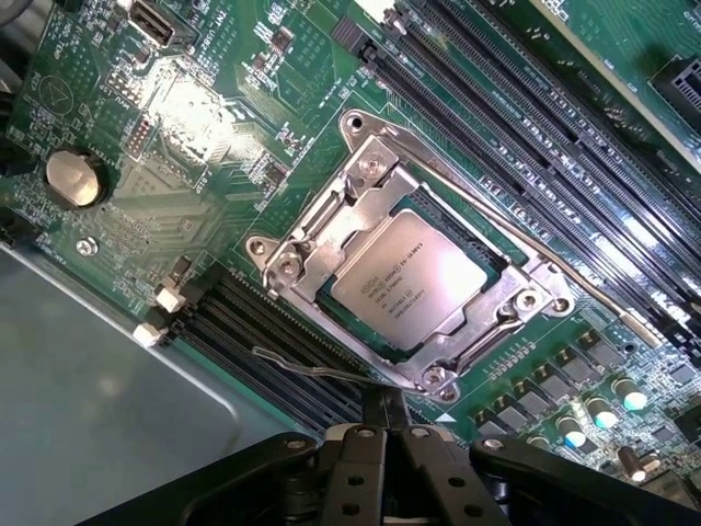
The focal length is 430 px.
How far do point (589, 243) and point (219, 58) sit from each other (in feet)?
0.436

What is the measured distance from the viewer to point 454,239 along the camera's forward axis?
144mm

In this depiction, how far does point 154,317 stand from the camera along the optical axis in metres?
0.156

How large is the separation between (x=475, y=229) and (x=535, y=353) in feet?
0.193

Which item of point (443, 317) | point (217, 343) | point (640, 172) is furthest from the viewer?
point (217, 343)

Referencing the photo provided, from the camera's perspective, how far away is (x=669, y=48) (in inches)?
4.68

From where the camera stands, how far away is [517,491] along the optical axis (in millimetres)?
92

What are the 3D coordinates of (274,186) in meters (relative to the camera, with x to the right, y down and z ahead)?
(-0.026, -0.028, 0.150)

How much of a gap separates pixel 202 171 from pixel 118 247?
1.95 inches

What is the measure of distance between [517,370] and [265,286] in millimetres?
102

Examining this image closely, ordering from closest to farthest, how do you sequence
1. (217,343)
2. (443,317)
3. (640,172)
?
(640,172) < (443,317) < (217,343)

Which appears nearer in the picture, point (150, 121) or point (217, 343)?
point (150, 121)

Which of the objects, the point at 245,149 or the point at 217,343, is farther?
the point at 217,343

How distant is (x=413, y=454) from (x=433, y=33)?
0.112 meters

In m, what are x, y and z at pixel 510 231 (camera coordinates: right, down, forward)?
(0.053, -0.012, 0.142)

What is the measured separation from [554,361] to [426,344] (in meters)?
0.050

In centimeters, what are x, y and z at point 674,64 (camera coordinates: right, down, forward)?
(9.0, -5.6, 11.8)

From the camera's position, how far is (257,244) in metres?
0.161

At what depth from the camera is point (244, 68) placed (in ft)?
0.444

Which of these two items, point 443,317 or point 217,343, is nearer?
point 443,317

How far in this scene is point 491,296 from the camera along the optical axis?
0.484 feet

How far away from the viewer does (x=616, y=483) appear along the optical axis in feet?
0.268

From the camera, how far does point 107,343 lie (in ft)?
0.556
